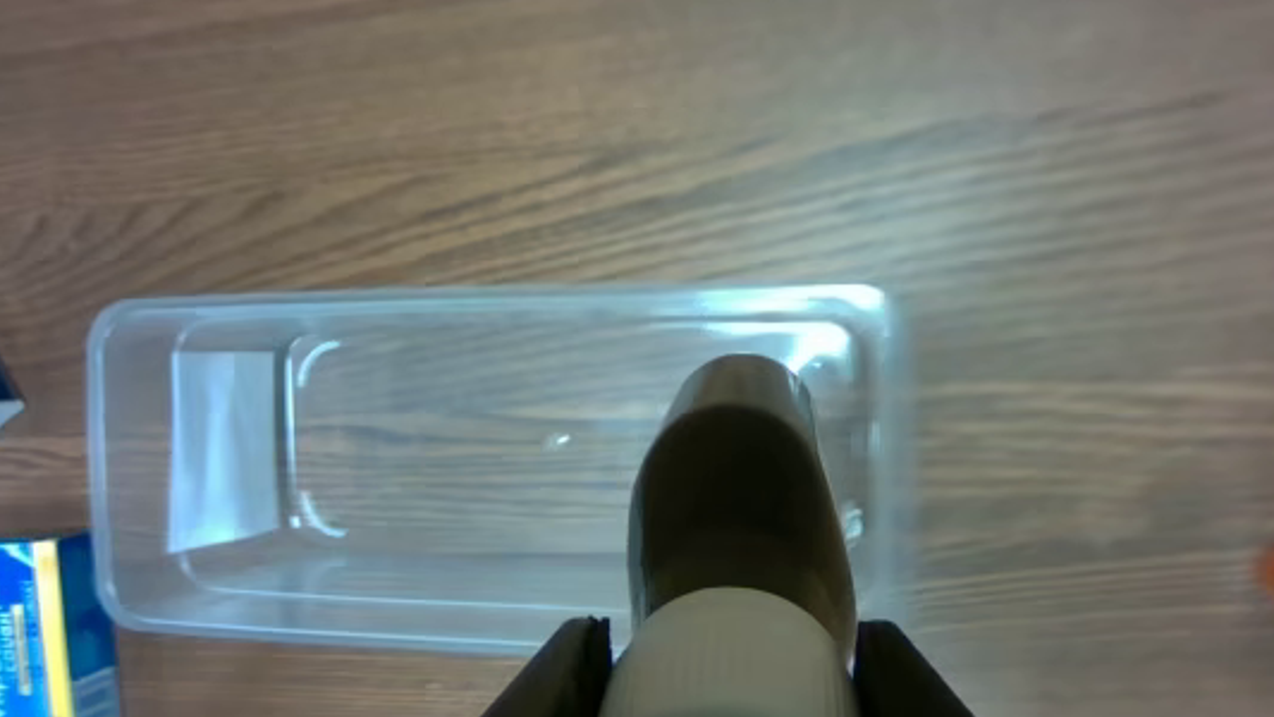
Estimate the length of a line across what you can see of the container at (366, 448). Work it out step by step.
Actual span ≈ 18.2 cm
Opposite edges: (498, 290), (501, 653)
Span in pixels = √((501 - 498)² + (653 - 290)²) = 363 px
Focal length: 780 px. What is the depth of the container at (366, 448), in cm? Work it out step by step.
Depth = focal length × actual span / span in pixels = 780 × 18.2 / 363 = 39.1 cm
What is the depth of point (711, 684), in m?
0.073
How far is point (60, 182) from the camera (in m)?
0.420
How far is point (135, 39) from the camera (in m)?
0.411
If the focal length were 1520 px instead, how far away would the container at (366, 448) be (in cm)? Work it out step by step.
Depth = focal length × actual span / span in pixels = 1520 × 18.2 / 363 = 76.2 cm
